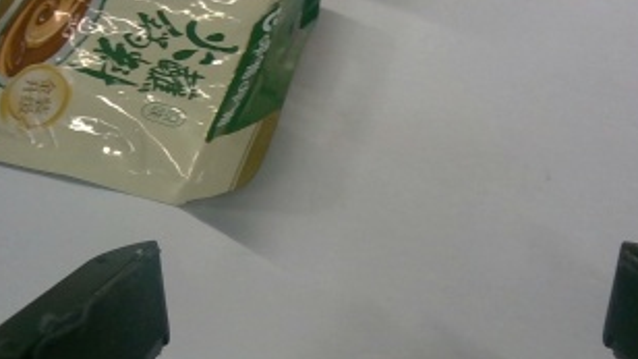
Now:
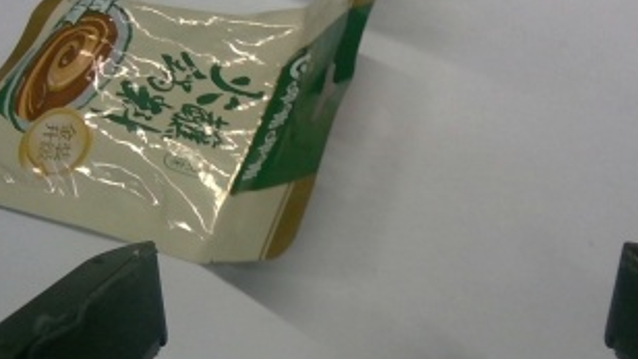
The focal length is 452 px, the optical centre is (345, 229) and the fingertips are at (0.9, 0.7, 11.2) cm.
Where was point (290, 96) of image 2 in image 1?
[263, 48]
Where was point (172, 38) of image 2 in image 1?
out of view
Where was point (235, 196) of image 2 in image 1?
[209, 142]
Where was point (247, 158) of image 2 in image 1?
[221, 108]
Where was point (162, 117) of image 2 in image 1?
[139, 71]
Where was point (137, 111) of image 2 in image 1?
[115, 66]
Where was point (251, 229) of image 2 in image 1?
[222, 168]
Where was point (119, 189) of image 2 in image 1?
[98, 140]
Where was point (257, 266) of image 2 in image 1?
[229, 202]
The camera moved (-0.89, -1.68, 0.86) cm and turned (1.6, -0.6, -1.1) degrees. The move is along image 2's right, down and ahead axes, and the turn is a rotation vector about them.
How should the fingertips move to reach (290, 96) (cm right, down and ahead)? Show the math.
In image 1: (263, 48)
Lens distortion: small
With the camera's turn undone = (263, 48) rotated by (-1.6, 0.6, 1.1) degrees = (272, 61)
Disparity in y = 61 − 96 = -35 px
Pixels from centre = 61 − 229 = -168 px
Depth = (focal length × move down − pixels from centre × move ahead) ÷ disparity = (452 × (-1.68) − (-168) × 0.86) ÷ (-35) = (-759.36 − (-144.48)) ÷ (-35) = -614.88 ÷ (-35) = 17.6 cm
Right of the camera = (x − centre x) × depth ÷ focal length = (290 − 345) × 17.6 ÷ 452 = -2.1 cm
Down from the camera = (y − centre y) × depth ÷ focal length = (96 − 229) × 17.6 ÷ 452 = -5.2 cm
From the fingertips = (right, down, depth) − fingertips = (-2.1, -5.2, 17.6) − (0.9, 0.7, 11.2) = (-3.0, -5.9, 6.4) cm
Between the fingers? no
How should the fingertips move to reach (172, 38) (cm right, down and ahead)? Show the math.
In image 1: out of view, so can't triangulate
Depth by eye ≈ 19.6 cm
Right of the camera = (x − centre x) × depth ÷ focal length = (172 − 345) × 19.6 ÷ 452 = -7.5 cm
Down from the camera = (y − centre y) × depth ÷ focal length = (38 − 229) × 19.6 ÷ 452 = -8.3 cm
From the fingertips = (right, down, depth) − fingertips = (-7.5, -8.3, 19.6) − (0.9, 0.7, 11.2) = (-8.4, -9.0, 8.4) cm
Between the fingers? no
